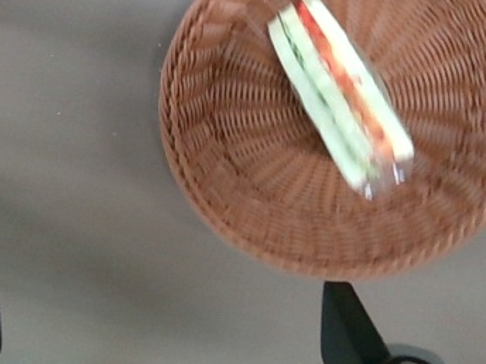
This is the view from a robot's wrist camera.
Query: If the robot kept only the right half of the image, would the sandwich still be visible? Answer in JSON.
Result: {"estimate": "yes"}
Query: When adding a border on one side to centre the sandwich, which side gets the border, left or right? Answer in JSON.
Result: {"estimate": "right"}
